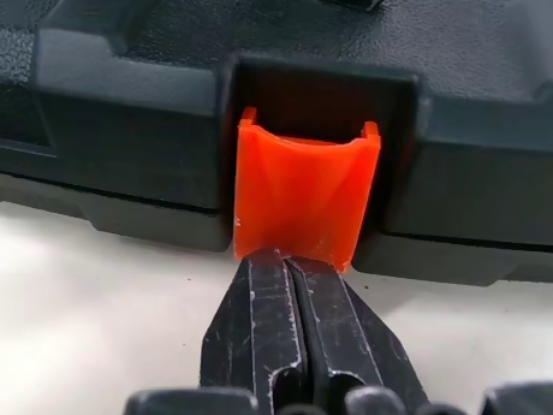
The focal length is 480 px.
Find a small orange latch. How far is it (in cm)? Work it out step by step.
Position in the image: (301, 188)
Endpoints: (236, 182), (367, 198)
Apparent span = √((367 − 236)² + (198 − 182)²) = 132 px
Actual span ≈ 2.6 cm
Distance = focal length × actual span ÷ apparent span = 480 × 2.6 ÷ 132 = 9.5 cm
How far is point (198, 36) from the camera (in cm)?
9.1
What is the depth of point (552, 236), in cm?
9.8
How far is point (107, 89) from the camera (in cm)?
8.7
